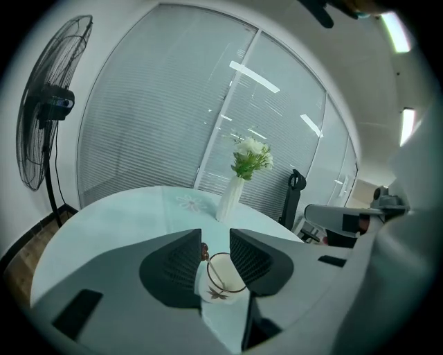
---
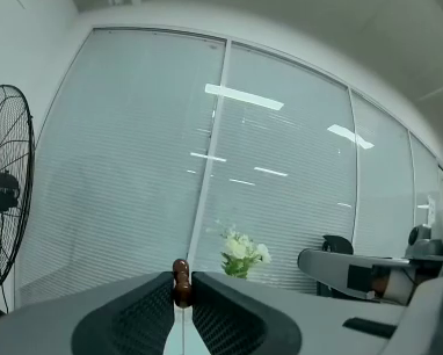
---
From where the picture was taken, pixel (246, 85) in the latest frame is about 108.8 centimeters away.
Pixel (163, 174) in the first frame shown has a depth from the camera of 64.5 centimeters.
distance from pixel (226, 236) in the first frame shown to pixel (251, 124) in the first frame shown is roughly 71.8 centimeters
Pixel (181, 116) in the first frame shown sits 57.8 centimeters from the camera.
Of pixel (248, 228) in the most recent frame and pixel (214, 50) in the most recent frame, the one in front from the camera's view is pixel (248, 228) in the most recent frame.
